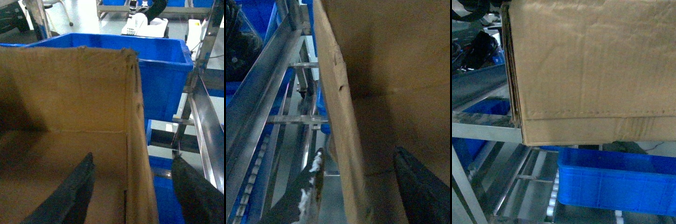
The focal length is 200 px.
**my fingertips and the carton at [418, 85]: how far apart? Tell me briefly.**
Looks like 32.1 cm.

